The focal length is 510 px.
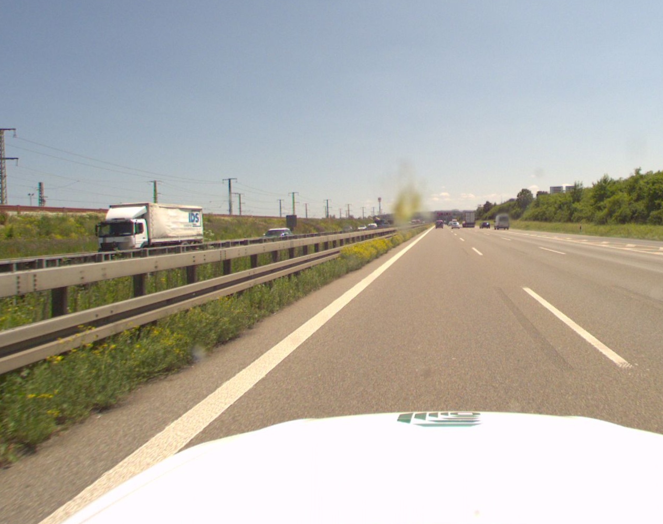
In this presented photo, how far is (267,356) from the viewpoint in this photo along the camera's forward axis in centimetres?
613

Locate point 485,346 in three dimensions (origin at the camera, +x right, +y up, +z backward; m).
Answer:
(1.88, -1.00, -5.94)

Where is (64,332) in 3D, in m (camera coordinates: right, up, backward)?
(-2.28, -0.59, -5.18)

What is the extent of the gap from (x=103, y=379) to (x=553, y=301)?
704cm

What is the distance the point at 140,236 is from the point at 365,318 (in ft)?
97.1

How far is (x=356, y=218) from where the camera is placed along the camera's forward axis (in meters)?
23.7

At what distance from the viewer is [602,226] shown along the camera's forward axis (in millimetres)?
52863

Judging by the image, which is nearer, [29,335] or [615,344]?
[29,335]

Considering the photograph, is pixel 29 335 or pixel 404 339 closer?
pixel 29 335

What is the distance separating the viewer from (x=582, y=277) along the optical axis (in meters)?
12.0

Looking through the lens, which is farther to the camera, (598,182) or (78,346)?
(598,182)

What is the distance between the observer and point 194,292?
7554 mm

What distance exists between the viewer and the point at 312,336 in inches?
276

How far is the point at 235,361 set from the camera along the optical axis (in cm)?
592

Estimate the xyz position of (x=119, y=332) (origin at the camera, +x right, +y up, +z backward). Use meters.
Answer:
(-2.00, -0.66, -5.65)

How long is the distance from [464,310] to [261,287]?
3641 mm

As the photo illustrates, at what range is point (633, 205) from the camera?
49.4 m

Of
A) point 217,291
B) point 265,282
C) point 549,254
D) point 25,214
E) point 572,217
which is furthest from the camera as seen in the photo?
point 572,217

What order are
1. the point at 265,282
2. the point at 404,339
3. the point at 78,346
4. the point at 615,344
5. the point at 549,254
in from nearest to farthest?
the point at 78,346
the point at 615,344
the point at 404,339
the point at 265,282
the point at 549,254

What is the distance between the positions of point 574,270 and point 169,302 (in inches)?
450

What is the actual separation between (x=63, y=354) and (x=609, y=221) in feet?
192

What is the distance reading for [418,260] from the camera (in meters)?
19.3

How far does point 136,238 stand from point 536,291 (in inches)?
1171
